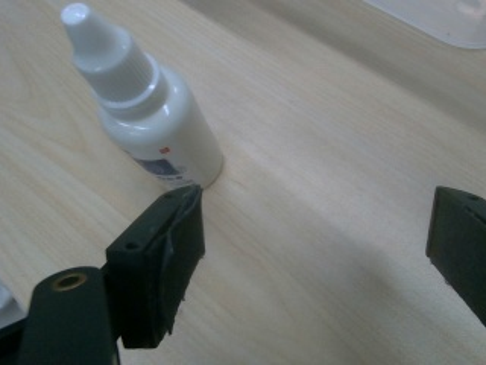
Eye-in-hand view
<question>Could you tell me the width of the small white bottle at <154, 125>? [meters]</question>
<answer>0.03m</answer>
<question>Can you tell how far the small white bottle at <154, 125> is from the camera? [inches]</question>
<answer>4in</answer>
